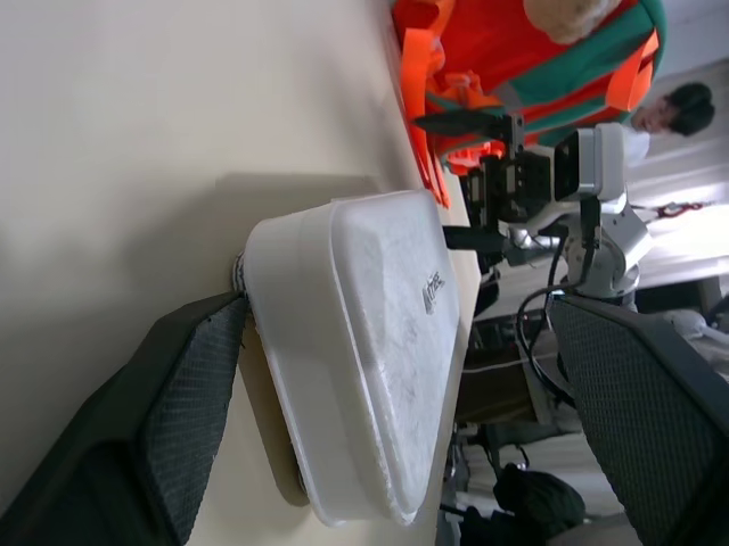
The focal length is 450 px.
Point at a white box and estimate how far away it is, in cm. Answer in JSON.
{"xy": [350, 279], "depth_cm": 9.3}
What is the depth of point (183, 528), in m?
0.067
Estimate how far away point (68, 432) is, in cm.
5.9
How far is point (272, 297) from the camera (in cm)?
9.5
